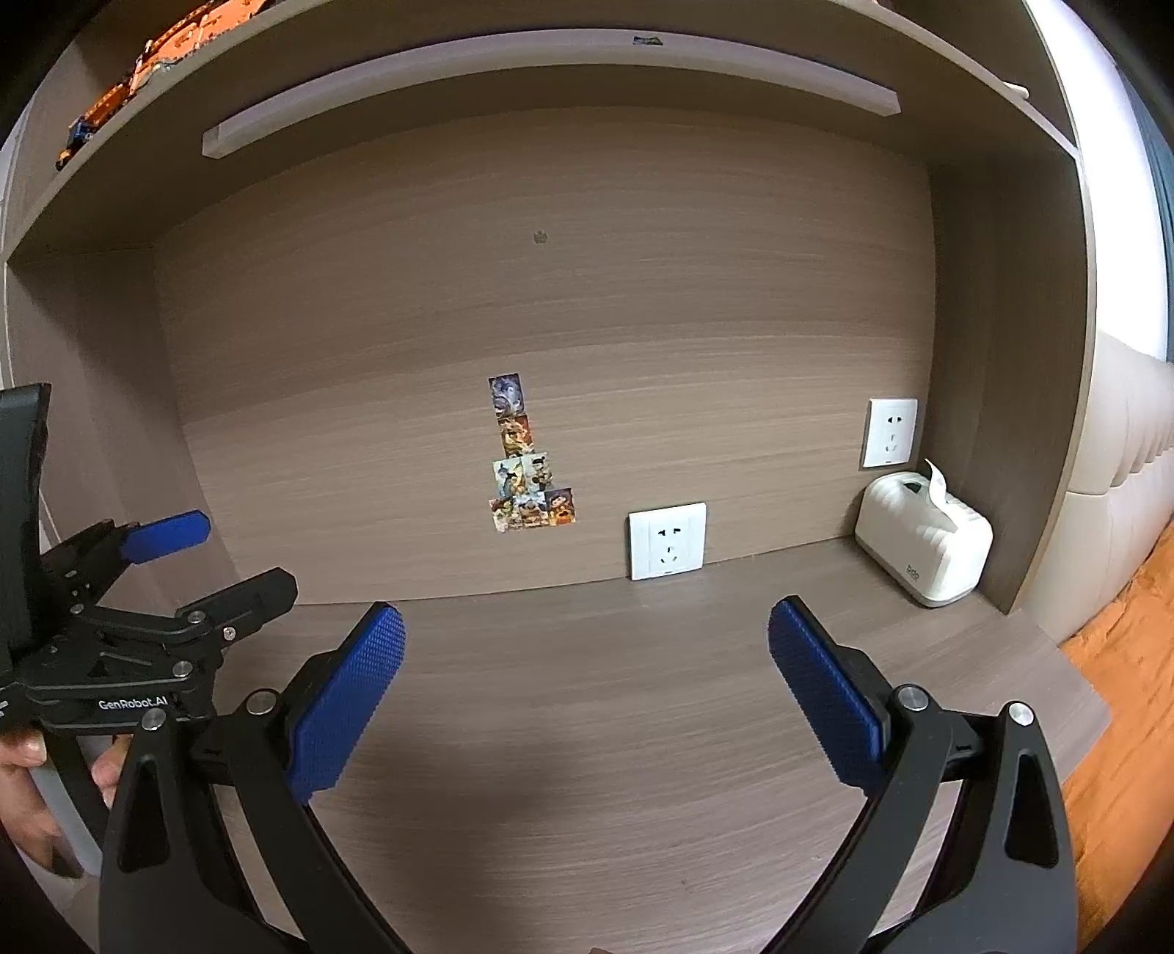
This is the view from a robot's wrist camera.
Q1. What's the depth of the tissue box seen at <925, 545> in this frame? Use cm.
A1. 36.8 cm

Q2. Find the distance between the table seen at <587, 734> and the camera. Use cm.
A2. 32.0 cm

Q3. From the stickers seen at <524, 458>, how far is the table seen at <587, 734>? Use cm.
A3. 25.8 cm

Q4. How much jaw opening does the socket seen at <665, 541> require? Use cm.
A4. 8.8 cm

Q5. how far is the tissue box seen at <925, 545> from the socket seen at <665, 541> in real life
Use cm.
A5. 28.9 cm

